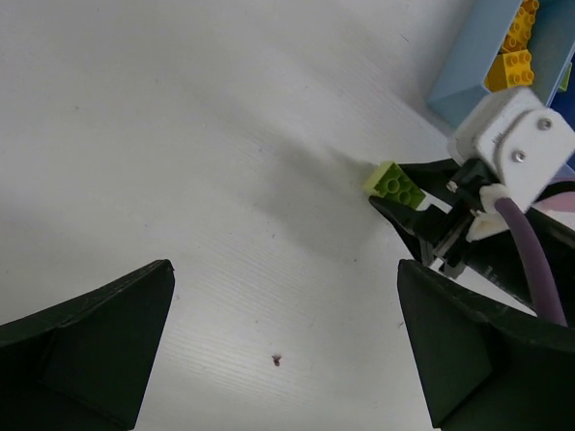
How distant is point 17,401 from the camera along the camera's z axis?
7.0 centimetres

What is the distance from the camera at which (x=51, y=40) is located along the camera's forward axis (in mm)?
268

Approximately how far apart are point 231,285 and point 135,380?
201 mm

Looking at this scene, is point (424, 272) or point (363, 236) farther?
point (363, 236)

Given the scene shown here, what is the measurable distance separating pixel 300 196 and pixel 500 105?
184 millimetres

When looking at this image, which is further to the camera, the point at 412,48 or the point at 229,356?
the point at 412,48

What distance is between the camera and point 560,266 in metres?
0.21

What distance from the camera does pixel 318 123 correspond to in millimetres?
336

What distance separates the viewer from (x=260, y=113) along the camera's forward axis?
319mm

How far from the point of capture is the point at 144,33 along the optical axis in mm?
287

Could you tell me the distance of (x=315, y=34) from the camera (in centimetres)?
33.0

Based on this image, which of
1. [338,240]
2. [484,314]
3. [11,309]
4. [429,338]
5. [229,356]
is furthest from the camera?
[338,240]

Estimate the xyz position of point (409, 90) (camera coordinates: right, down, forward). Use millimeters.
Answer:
(118, -121, 364)

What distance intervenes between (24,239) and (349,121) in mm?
274

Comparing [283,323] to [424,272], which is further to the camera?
[283,323]

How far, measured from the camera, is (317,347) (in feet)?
1.15

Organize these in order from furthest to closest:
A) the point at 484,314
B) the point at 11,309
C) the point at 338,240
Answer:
the point at 338,240 → the point at 11,309 → the point at 484,314

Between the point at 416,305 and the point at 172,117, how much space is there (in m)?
0.24

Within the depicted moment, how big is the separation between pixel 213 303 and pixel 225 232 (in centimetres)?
6.1

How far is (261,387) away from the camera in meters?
0.33

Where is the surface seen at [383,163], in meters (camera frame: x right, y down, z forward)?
(0.082, -0.044, 0.324)

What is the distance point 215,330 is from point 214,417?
7.8 centimetres

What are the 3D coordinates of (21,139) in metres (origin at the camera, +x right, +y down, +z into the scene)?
(-0.184, -0.052, 0.266)
